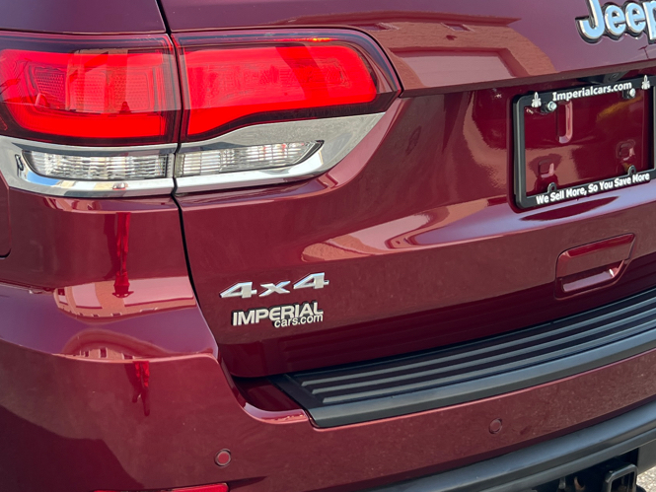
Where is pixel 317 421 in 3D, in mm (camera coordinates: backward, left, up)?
(-1811, 19, -262)

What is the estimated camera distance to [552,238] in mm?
2086

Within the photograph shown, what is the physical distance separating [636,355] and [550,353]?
7.0 inches

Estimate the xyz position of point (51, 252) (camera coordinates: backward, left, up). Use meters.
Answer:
(-1.66, 0.39, -0.01)

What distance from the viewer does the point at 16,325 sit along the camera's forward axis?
1.70 metres

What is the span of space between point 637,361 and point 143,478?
928 millimetres

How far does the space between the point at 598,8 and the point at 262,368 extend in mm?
828

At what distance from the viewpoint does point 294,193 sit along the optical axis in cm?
175

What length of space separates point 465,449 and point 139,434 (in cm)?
56

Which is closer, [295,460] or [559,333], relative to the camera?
[295,460]

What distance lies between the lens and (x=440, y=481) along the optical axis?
1966mm

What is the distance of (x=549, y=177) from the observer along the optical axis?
2062mm

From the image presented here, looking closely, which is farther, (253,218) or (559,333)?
(559,333)

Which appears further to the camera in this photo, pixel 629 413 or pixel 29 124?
pixel 629 413

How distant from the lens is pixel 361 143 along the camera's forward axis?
1.79 m

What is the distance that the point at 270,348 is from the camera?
183 cm

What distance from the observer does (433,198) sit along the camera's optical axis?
1.91 meters

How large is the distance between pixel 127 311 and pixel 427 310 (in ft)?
1.76

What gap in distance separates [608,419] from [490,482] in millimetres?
299

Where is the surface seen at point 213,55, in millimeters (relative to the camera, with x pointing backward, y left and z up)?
(-1657, 161, 269)

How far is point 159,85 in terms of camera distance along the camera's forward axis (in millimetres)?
1635
